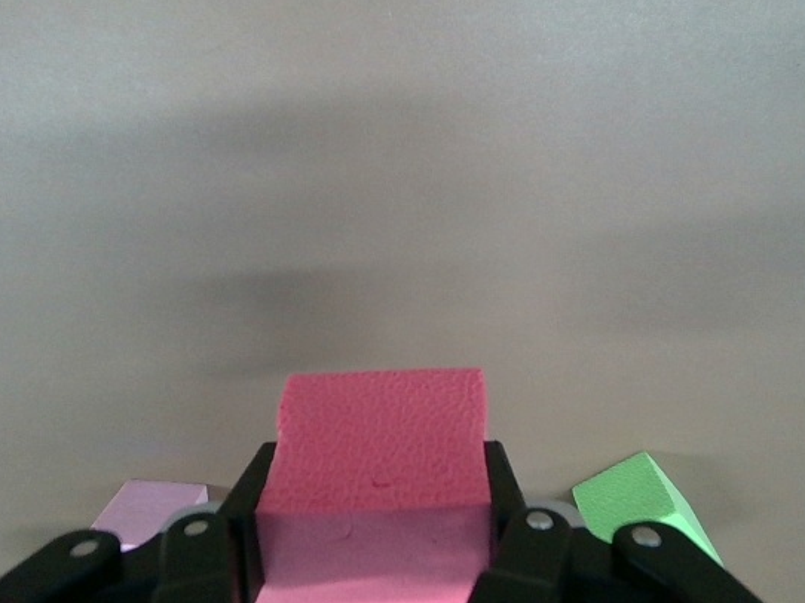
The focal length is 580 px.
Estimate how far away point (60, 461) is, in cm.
42.1
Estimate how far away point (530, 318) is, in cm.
36.8
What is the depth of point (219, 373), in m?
0.391
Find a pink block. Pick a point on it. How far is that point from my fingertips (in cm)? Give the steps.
Where the fingertips would meet: at (383, 464), depth ≈ 16.4 cm
Pink block: at (376, 496), depth ≈ 12.7 cm
Forward = object depth - fingertip depth = 12.7 - 16.4 = -3.7 cm
Right of the fingertips ≈ 0.1 cm
Down from the fingertips ≈ -0.6 cm
Distance = √(forward² + right² + down²) = √((-3.7)² + 0.1² + (-0.6)²) = 3.7 cm
